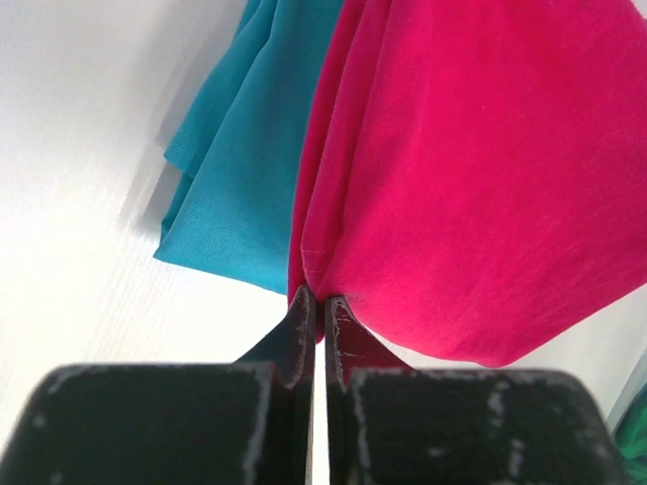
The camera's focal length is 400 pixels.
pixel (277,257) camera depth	25 centimeters
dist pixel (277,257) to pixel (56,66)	15 centimeters
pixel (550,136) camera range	22 centimeters
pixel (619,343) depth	50 centimeters
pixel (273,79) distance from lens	21 centimeters
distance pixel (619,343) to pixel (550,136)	43 centimeters
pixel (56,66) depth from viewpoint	19 centimeters
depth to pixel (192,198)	21 centimeters
